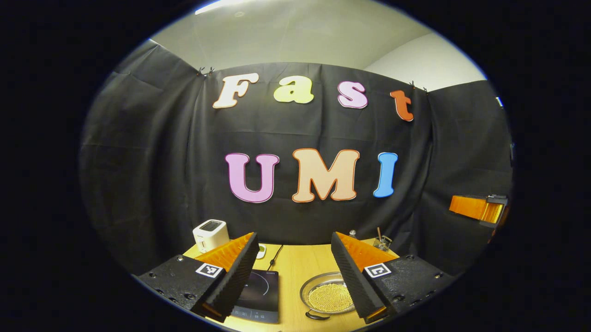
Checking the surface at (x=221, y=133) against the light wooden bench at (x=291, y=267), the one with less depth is the light wooden bench at (x=291, y=267).
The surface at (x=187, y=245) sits 688 mm from the camera.
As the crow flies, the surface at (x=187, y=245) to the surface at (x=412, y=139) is 1722 mm.
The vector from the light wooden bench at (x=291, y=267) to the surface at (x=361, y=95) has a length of 1112 mm.
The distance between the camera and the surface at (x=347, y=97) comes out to 727 mm.
